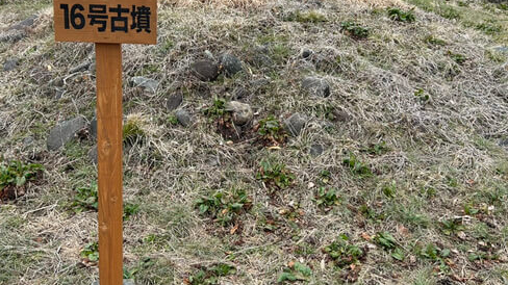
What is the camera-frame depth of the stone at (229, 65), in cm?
456.6
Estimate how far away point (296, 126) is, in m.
3.96
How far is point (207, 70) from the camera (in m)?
4.48
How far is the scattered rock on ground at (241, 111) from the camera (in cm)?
402.7
